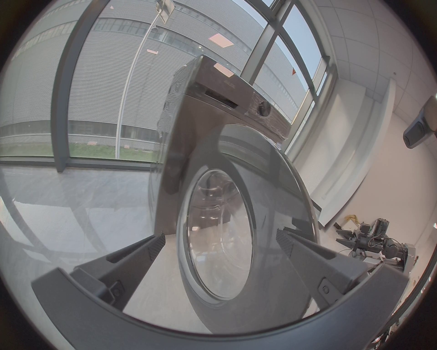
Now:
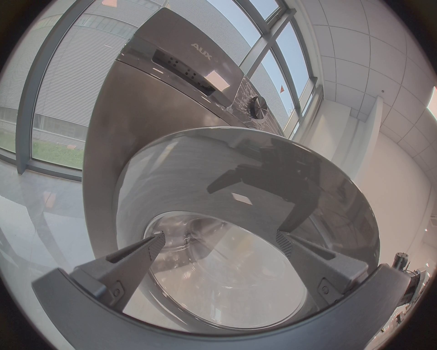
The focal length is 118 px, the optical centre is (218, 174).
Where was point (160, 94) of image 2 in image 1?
[210, 112]
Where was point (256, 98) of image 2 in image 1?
[263, 103]
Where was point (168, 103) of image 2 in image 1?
[214, 116]
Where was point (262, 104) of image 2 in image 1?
[267, 106]
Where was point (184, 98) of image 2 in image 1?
[222, 112]
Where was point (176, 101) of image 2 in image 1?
[218, 114]
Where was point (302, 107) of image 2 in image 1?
[316, 87]
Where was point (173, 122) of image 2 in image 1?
[216, 125]
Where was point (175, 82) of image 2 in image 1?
[217, 104]
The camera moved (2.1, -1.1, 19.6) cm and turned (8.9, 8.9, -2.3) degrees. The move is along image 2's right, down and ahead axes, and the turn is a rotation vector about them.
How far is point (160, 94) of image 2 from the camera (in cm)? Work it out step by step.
In image 1: (210, 112)
Lens distortion: too large to triangulate
Estimated depth: about 15.2 cm
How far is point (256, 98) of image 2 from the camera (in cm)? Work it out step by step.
In image 1: (263, 103)
Lens distortion: too large to triangulate
Estimated depth: about 24.6 cm
